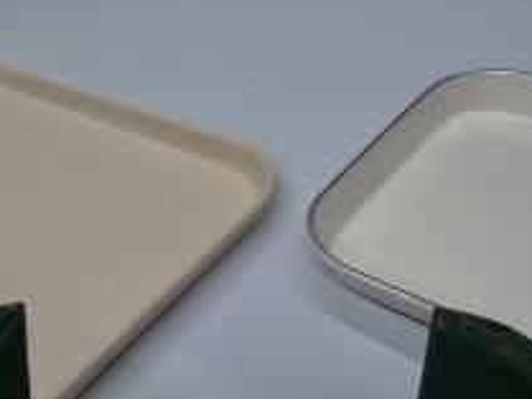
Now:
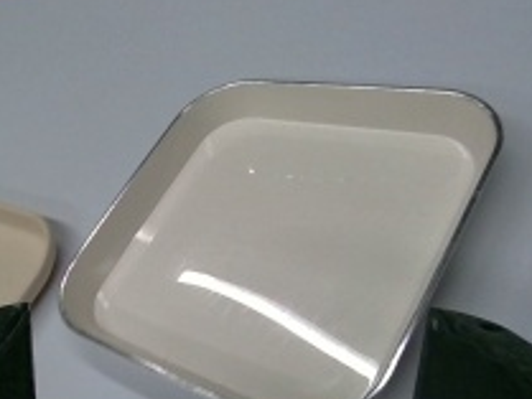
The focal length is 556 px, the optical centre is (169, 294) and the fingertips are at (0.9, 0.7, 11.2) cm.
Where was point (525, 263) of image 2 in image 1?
out of view
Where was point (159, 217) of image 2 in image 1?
[400, 181]
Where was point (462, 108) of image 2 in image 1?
out of view
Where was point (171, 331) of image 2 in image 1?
[426, 286]
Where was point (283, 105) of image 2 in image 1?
out of view
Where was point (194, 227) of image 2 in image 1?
[440, 199]
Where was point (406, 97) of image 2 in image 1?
out of view
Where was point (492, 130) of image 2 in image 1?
out of view
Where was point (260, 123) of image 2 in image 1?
[510, 119]
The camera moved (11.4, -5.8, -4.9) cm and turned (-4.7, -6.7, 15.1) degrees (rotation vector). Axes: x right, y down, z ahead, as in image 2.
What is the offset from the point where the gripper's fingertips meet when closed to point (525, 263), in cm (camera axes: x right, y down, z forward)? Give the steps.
Match in image 1: out of view, so can't triangulate
Depth ≈ 18.6 cm
Right of the camera = (x - centre x) × depth / focal length = (525 - 169) × 18.6 / 556 = 11.9 cm
Down from the camera = (y - centre y) × depth / focal length = (263 - 294) × 18.6 / 556 = -1.0 cm
Offset = (right, down, depth) - fingertips = (11.9, -1.0, 18.6) - (0.9, 0.7, 11.2) = (11.0, -1.7, 7.4) cm
Between the fingers? no
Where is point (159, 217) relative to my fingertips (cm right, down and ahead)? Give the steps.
Match in image 1: (400, 181)
Lens distortion: small
Corrected for the turn = (400, 181) rotated by (4.7, 6.7, -15.1) degrees = (439, 55)
Shift in x = 439 - 159 = 280 px
Pixels from centre = 439 - 169 = 270 px
Depth = (focal length × move right - pixels from centre × move ahead) / shift = (556 × 11.4 - 270 × (-4.9)) / 280 = (6338.4 - (-1323)) / 280 = 7661.4 / 280 = 27.4 cm
Right of the camera = (x - centre x) × depth / focal length = (159 - 169) × 27.4 / 556 = -0.5 cm
Down from the camera = (y - centre y) × depth / focal length = (217 - 294) × 27.4 / 556 = -3.8 cm
Offset = (right, down, depth) - fingertips = (-0.5, -3.8, 27.4) - (0.9, 0.7, 11.2) = (-1.4, -4.5, 16.2) cm
Between the fingers? no
